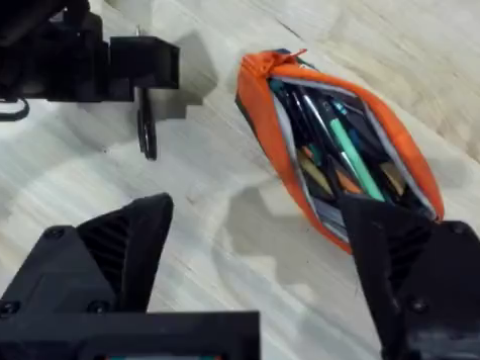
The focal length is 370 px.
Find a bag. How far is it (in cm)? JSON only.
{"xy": [338, 145], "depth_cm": 34.5}
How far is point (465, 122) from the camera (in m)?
0.369
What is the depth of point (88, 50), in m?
0.277
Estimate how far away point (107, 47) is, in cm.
29.9
